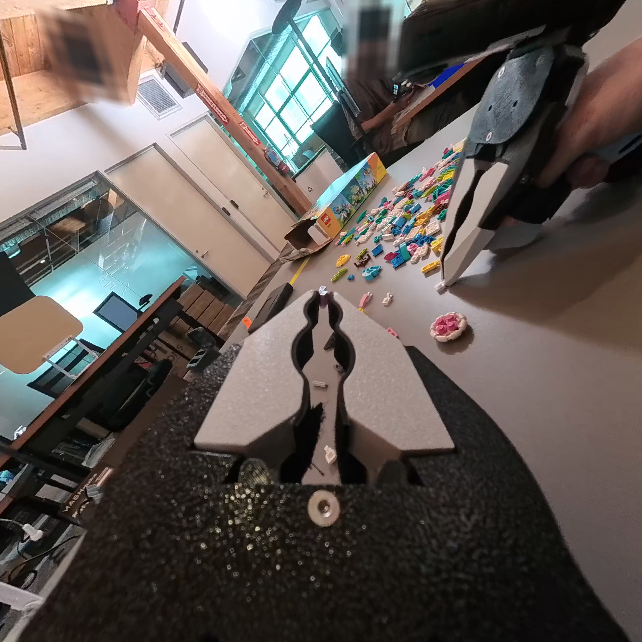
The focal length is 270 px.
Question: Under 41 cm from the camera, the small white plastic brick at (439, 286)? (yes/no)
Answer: Yes.

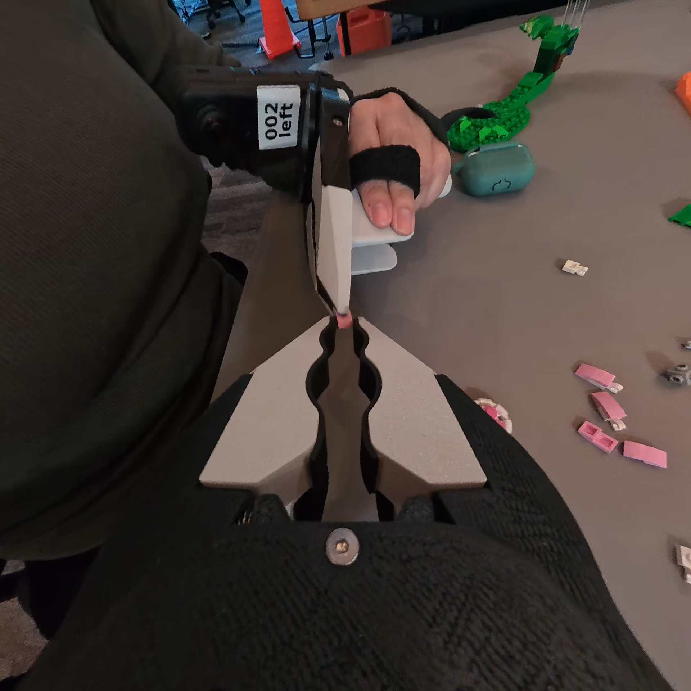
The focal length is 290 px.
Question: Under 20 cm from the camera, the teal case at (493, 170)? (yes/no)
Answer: No.

